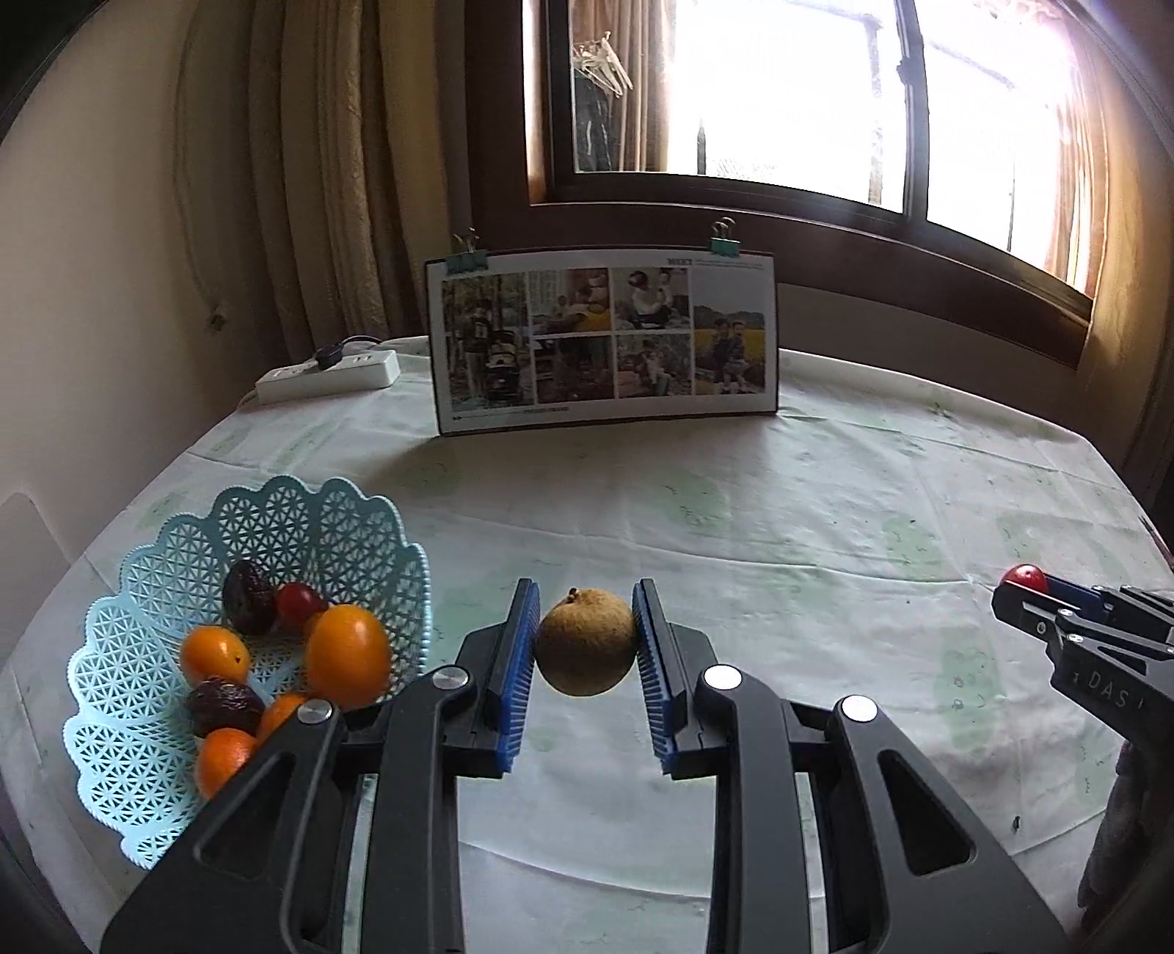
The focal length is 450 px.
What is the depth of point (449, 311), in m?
0.329
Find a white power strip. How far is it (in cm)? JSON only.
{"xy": [331, 375], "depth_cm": 43.9}
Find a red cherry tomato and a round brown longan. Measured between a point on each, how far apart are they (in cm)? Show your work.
Red cherry tomato: pixel (299, 604), depth ≈ 18.7 cm
Round brown longan: pixel (585, 641), depth ≈ 9.9 cm
Gap in the image plane ≈ 14.4 cm
Depth gap = 18.7 - 9.9 = 8.8 cm
Distance = sqrt(gap in the image plane^2 + depth gap^2) = sqrt(14.4^2 + 8.8^2) = 16.9 cm
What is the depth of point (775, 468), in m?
0.310
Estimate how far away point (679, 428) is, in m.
0.359
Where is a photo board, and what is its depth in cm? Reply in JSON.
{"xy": [606, 338], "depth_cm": 34.8}
